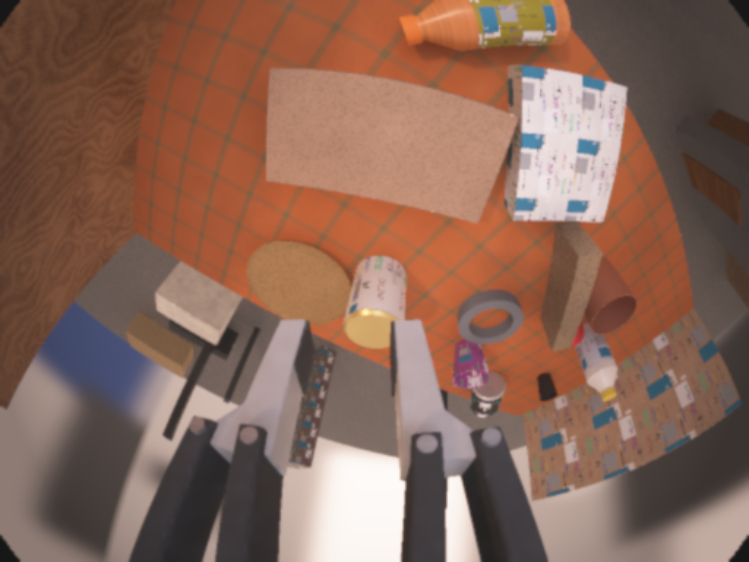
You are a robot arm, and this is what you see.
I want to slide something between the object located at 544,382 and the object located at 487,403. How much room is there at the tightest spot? Approximately 9.4 centimeters
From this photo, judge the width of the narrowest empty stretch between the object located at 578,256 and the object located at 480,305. Approximately 4.3 centimeters
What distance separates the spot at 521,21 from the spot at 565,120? Approximately 10.7 centimeters
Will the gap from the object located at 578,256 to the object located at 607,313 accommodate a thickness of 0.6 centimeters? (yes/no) Yes
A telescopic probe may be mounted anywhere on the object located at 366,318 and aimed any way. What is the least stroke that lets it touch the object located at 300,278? Approximately 0.9 centimeters
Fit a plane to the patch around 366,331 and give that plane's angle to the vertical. Approximately 90°
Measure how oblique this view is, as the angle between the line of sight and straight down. Approximately 42°
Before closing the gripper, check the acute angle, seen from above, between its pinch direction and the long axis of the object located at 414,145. Approximately 11°
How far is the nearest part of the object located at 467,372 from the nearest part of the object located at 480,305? Approximately 1.2 centimeters
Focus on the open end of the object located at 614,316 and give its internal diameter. Approximately 8.3 centimeters
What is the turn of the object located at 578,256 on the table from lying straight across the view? Approximately 74°
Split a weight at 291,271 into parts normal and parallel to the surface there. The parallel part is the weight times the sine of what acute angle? Approximately 0°
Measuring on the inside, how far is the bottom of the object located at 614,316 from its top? Approximately 8.2 centimeters
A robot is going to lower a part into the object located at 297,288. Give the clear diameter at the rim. Approximately 17.7 centimeters
